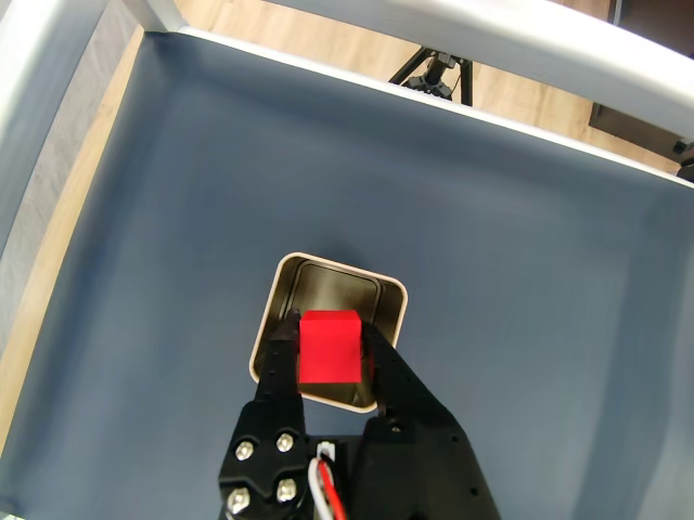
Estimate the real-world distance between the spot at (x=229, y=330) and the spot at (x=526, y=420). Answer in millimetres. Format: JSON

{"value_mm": 236}

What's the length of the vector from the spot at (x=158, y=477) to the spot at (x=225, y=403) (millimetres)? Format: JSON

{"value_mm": 74}

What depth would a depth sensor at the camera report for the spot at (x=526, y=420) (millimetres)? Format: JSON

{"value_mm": 202}

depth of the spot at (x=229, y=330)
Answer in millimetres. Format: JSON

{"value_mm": 204}

